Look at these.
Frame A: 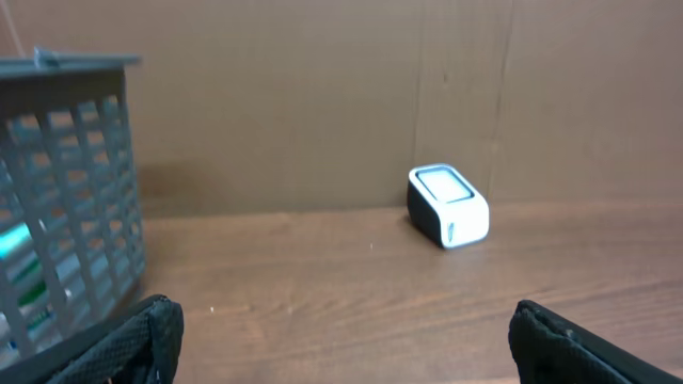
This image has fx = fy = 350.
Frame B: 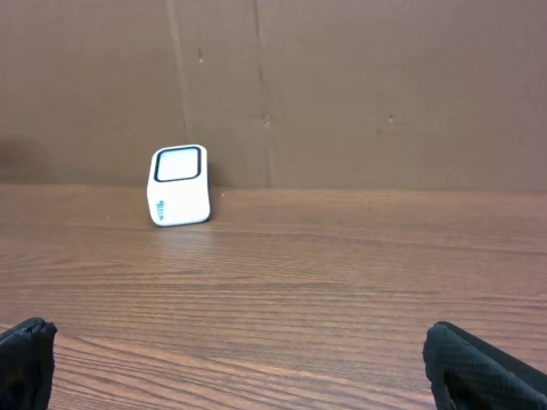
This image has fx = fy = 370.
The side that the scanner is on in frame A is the right.
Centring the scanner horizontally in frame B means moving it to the right.
